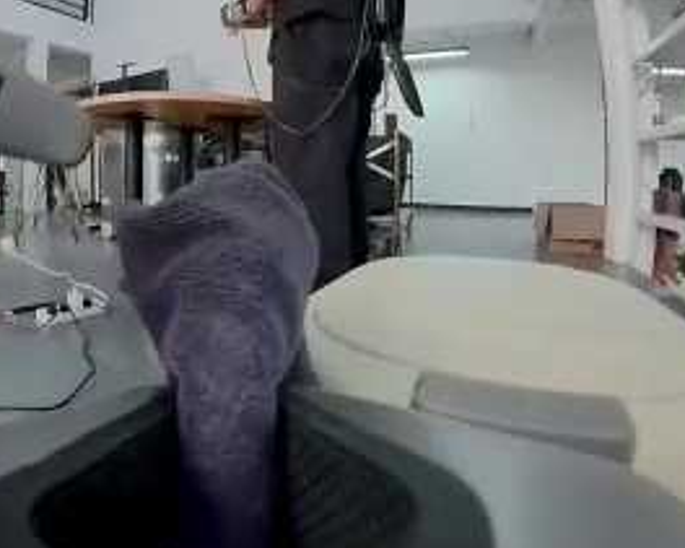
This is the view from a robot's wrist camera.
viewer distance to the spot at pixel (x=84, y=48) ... 4.05 m
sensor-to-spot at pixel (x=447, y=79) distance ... 5.27 m
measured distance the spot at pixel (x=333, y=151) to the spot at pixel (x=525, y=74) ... 5.19 m
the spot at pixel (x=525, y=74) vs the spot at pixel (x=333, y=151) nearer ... the spot at pixel (x=333, y=151)
